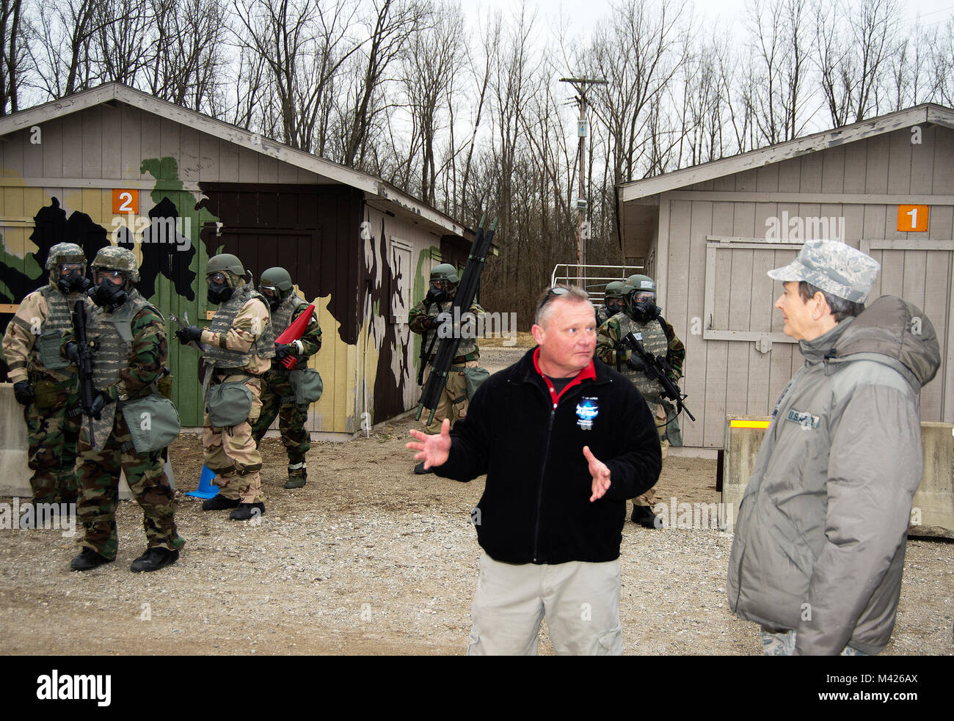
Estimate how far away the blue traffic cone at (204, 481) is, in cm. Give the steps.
Edges: (206, 466), (188, 496)
Actual span ≈ 30.8 cm
Span in pixels = sqrt((206 - 188)^2 + (496 - 466)^2) = 35 px
Focal length ≈ 790 px
Distance = focal length * actual span / span in pixels = 790 * 30.8 / 35 = 695.2 cm
